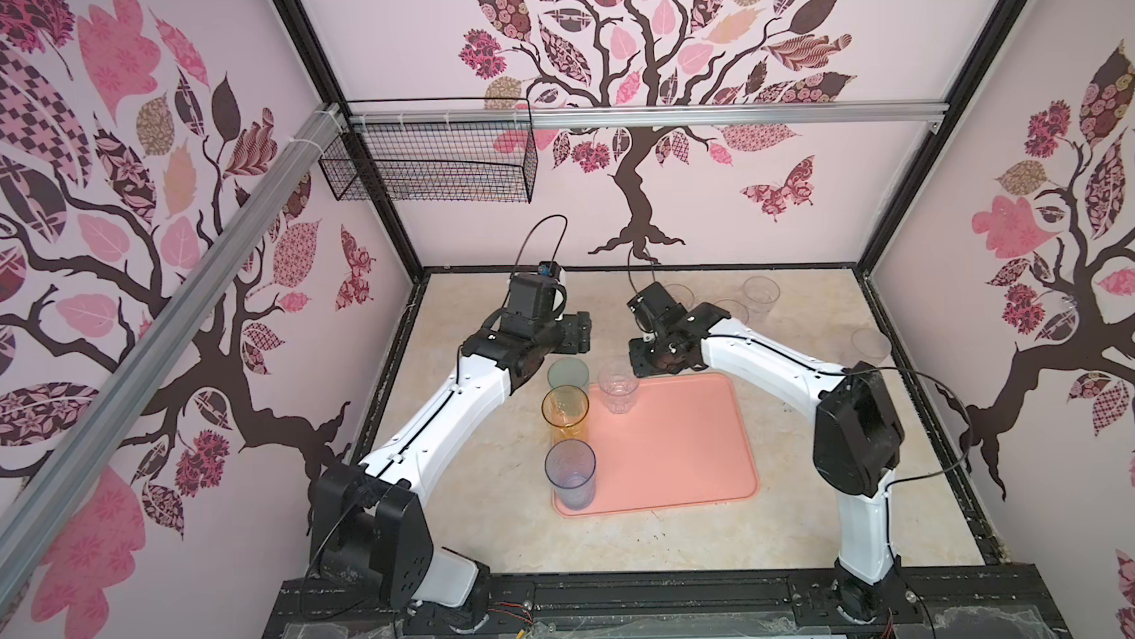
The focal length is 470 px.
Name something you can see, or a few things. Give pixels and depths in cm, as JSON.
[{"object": "blue plastic cup", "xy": [571, 463], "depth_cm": 80.3}, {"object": "clear cup", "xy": [757, 296], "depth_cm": 112.7}, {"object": "black wire basket", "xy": [385, 151], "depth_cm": 96.1}, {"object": "clear dotted cup right row", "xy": [872, 344], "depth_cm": 100.7}, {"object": "black base rail", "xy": [964, 609], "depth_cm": 75.2}]
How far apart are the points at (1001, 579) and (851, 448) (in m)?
0.573
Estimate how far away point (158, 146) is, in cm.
57.7
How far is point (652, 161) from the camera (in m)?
1.054
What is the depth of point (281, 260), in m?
0.783
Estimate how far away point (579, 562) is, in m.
0.800
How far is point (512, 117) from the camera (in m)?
0.916
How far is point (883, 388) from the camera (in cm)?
52.9
